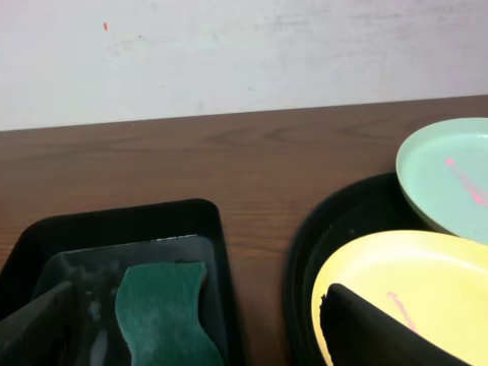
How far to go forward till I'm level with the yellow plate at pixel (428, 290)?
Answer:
Roughly 4.9 inches.
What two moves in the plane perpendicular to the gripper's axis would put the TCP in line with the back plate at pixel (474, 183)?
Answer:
Right: 10.8 inches, down: 2.9 inches.
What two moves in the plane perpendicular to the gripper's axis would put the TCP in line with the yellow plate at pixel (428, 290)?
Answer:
Right: 7.1 inches, down: 4.6 inches.
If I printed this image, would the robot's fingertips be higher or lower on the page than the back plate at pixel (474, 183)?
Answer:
Lower.
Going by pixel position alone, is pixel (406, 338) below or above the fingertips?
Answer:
Below.
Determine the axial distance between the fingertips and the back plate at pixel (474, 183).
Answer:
Roughly 8.9 inches.
